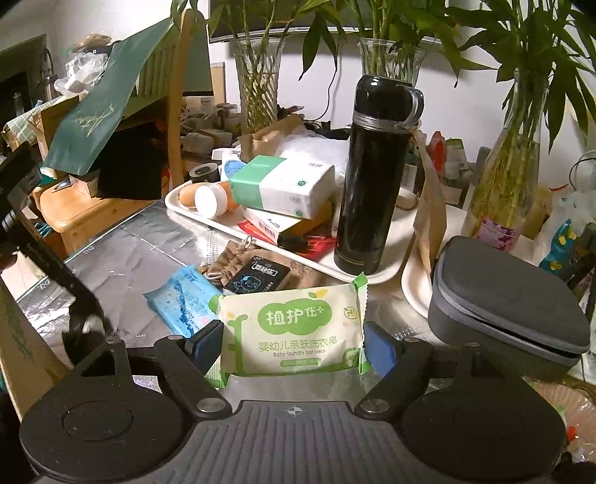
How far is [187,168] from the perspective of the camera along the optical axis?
33.88 inches

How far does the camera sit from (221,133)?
92.1 cm

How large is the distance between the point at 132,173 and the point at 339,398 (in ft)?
2.31

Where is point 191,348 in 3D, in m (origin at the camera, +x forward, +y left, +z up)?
(0.098, 0.039, -0.034)

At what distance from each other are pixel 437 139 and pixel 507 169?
372mm

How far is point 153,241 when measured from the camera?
409 mm

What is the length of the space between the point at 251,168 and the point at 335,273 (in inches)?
7.97

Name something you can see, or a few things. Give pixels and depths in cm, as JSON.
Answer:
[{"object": "green-and-white tissue box", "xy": [283, 185], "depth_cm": 35.9}, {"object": "small black packet", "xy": [257, 279], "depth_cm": 30.2}, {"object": "brown pouch", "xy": [230, 261], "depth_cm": 35.1}, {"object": "blue wipes pack", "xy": [183, 299], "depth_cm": 30.1}, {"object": "grey zip case", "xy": [510, 308], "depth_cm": 20.6}, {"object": "white tray", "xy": [379, 275], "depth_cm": 34.1}]

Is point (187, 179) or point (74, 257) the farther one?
point (187, 179)

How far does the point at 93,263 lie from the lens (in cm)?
36.5

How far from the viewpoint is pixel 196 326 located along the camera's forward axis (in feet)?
0.91

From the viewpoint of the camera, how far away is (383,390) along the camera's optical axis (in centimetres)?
6.2

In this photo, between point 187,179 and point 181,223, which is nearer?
point 181,223

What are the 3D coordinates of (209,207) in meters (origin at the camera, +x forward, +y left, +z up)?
(0.415, 0.132, 0.079)

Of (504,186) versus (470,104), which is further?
(470,104)

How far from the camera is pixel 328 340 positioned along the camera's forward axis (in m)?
0.14

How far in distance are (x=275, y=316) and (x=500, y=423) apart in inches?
4.51

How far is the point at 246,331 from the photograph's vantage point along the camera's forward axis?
0.14 metres
